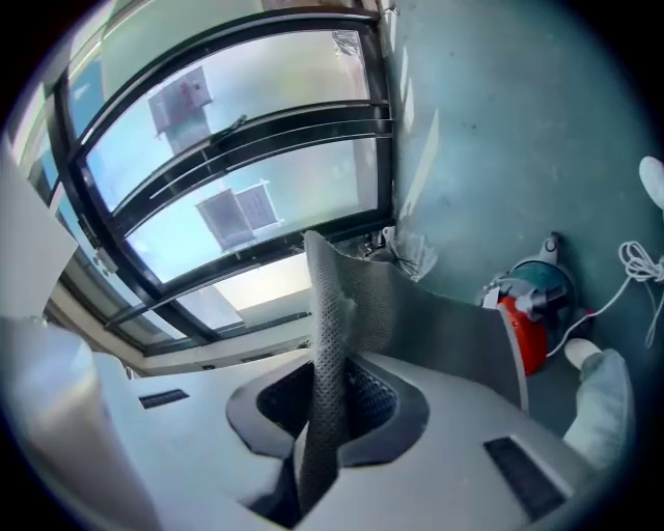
Depth of point (251,139) from the viewer?
(1) 0.32 meters
(2) 1.11 meters
(3) 0.59 meters
Answer: 3
What's the as-the-crow-flies distance from point (244,229) to point (218,361)?
(1) 0.17 meters
(2) 1.23 meters
(3) 0.32 meters
(4) 0.63 meters
Answer: 2
Distance between point (251,139) and point (264,258) please
(1) 0.35 meters
(2) 0.98 meters
(3) 0.49 meters
(4) 0.69 meters
Answer: 4
